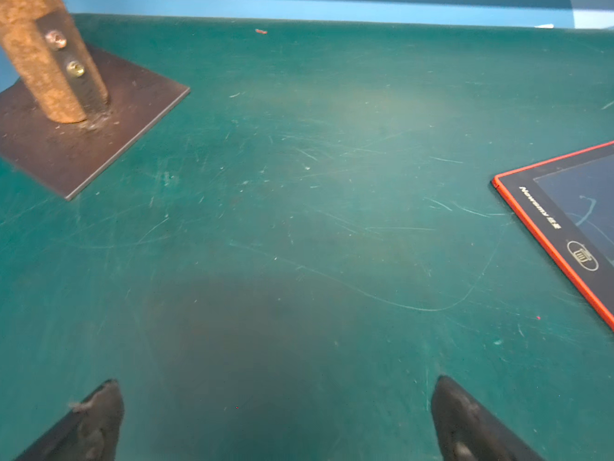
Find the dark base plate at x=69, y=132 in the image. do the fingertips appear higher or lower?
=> Lower.
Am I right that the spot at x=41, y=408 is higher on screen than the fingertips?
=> No.
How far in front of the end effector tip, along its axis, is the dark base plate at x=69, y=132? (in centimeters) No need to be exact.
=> ~19 cm.
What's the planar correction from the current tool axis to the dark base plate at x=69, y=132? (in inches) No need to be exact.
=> Left by 7 in, then up by 1 in.
